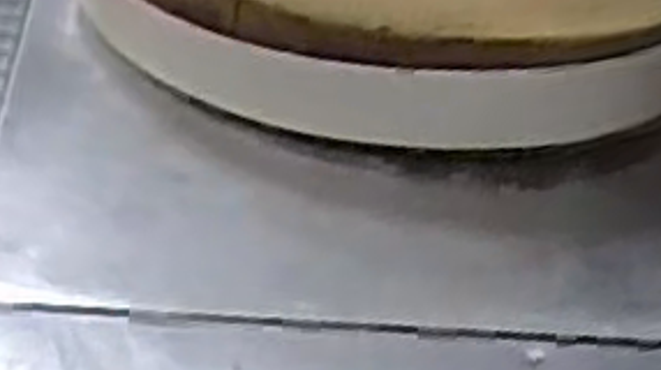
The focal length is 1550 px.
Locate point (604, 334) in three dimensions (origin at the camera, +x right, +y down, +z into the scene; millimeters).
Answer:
(140, 76, 801)

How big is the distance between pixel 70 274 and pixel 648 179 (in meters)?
0.344

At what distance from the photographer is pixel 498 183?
2.900ft

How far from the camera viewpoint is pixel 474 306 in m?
0.797

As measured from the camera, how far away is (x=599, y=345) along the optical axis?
2.603ft

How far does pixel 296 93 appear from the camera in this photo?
2.839ft

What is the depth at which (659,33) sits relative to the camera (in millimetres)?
883

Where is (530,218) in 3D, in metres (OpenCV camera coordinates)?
(0.111, 0.018, 0.865)

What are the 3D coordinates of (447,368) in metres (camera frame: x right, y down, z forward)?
(0.057, 0.089, 0.761)

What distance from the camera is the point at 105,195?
2.708 ft

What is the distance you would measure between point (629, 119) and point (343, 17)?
0.179 m

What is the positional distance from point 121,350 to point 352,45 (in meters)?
0.218

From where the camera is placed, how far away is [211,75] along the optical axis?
88.3 centimetres

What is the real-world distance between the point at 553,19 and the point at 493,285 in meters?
0.168

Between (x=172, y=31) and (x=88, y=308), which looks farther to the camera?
(x=172, y=31)

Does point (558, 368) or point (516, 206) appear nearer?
point (558, 368)

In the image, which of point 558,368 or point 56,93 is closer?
point 558,368

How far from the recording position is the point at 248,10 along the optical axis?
2.822ft

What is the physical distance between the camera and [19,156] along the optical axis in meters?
0.851

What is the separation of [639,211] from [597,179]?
0.032m

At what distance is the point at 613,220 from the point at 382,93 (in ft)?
0.489
